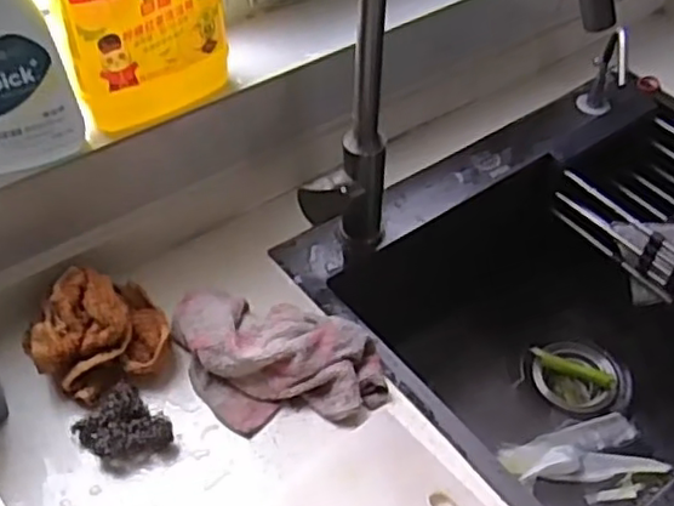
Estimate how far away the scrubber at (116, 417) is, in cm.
65.0
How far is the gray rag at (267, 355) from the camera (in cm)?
68.9
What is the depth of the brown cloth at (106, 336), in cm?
68.6
